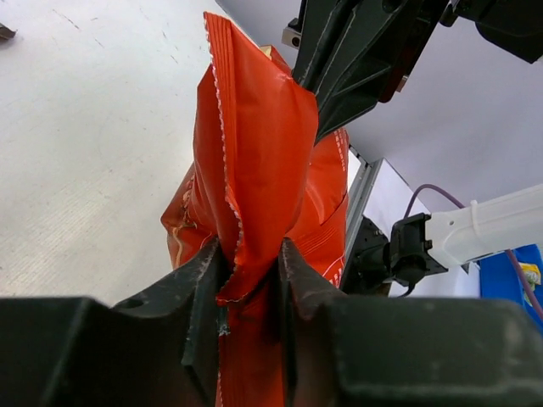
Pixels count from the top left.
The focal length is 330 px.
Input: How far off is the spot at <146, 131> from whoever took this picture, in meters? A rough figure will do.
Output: approximately 0.43 meters
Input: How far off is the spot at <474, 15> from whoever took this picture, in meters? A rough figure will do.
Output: approximately 0.21 meters
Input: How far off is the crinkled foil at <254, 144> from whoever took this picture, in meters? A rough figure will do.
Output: approximately 0.11 meters
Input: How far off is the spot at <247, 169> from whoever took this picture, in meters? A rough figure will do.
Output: approximately 0.11 meters
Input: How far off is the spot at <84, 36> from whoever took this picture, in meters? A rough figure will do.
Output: approximately 0.42 meters
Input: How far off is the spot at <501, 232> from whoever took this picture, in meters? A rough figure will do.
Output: approximately 0.38 meters
